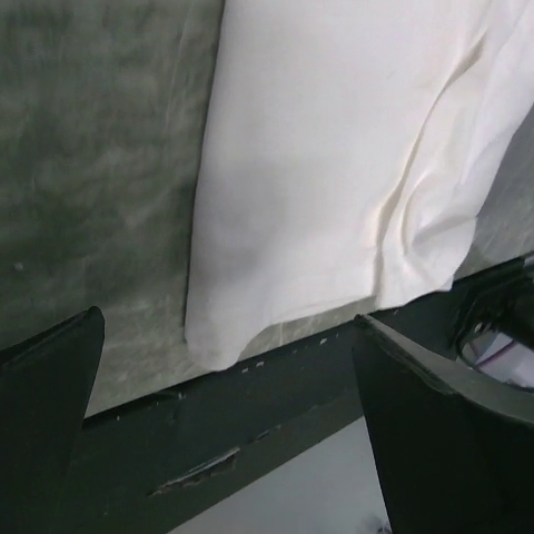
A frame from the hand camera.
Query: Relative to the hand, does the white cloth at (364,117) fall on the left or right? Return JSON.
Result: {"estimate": "right"}
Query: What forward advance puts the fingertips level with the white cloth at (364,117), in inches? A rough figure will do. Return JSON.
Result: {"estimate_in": 4}
